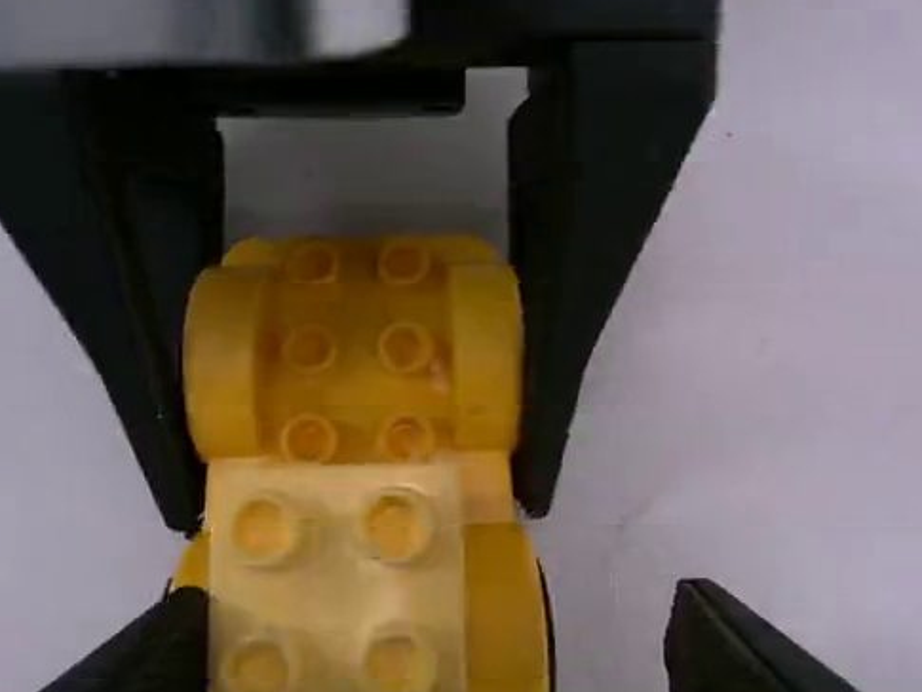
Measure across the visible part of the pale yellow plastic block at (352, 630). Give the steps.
Actual size ≈ 3.1 cm
Endpoints: (211, 630), (464, 630)
Apparent size = 464 − 211 = 253 px
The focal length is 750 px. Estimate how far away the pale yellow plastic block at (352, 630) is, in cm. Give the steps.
Distance from the camera = focal length × actual size ÷ apparent size = 750 × 3.1 ÷ 253 = 9.2 cm
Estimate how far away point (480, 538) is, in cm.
10.9
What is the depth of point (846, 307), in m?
0.16
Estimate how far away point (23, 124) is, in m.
0.09
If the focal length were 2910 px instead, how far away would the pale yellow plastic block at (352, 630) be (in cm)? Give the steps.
Distance from the camera = focal length × actual size ÷ apparent size = 2910 × 3.1 ÷ 253 = 35.7 cm
